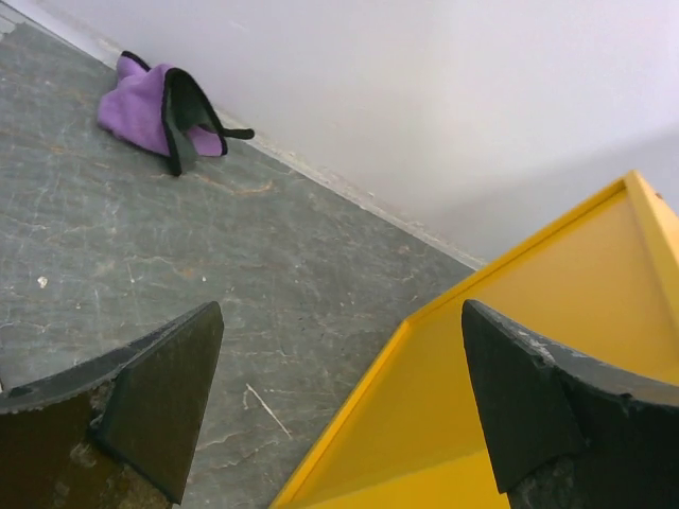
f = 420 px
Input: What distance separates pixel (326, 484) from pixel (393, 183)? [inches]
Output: 19.3 inches
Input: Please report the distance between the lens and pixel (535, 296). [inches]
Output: 13.4 inches
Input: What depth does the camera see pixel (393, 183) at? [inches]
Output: 27.9 inches
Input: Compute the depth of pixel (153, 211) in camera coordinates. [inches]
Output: 17.8 inches
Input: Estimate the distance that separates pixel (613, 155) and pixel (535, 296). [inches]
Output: 19.2 inches
